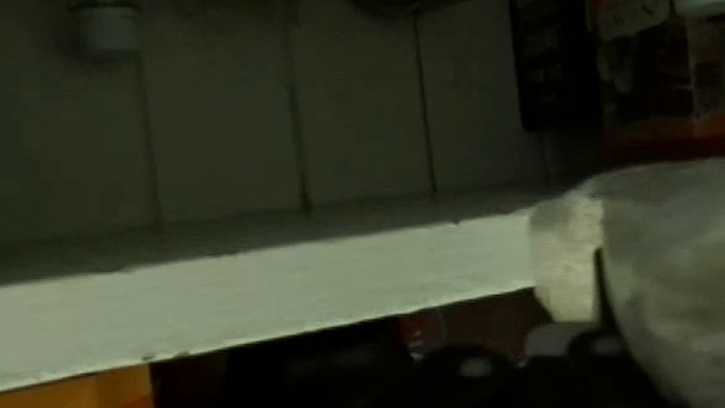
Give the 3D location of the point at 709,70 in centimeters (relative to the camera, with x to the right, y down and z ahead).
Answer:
(16.8, -6.5, 41.9)

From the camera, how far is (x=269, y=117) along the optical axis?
1.742ft

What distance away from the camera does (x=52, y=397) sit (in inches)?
9.56

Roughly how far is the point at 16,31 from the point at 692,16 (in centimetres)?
33.3

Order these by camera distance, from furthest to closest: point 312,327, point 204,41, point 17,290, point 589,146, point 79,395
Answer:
point 589,146 > point 204,41 > point 79,395 > point 312,327 > point 17,290

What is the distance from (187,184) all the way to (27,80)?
0.092 m

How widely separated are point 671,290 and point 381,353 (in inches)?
9.19

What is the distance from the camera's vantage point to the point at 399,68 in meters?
0.555

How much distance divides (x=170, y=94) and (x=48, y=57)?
0.060 m

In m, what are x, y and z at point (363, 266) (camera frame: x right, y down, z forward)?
(0.001, 0.015, 0.224)

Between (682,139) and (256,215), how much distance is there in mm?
242

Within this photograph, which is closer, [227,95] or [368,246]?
[368,246]

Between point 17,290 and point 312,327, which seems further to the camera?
point 312,327

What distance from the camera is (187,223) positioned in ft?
1.698

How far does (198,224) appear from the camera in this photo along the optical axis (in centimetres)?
52.1

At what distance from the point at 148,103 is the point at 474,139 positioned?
0.639 feet

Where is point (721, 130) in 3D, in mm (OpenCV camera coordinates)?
(176, -36, 423)

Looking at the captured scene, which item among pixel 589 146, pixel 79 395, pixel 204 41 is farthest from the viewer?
pixel 589 146

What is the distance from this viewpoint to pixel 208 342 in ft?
0.701

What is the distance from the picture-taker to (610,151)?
502 mm

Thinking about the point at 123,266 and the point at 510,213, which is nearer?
the point at 123,266

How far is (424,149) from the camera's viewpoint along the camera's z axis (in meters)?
0.562

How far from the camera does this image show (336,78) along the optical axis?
54.3 centimetres
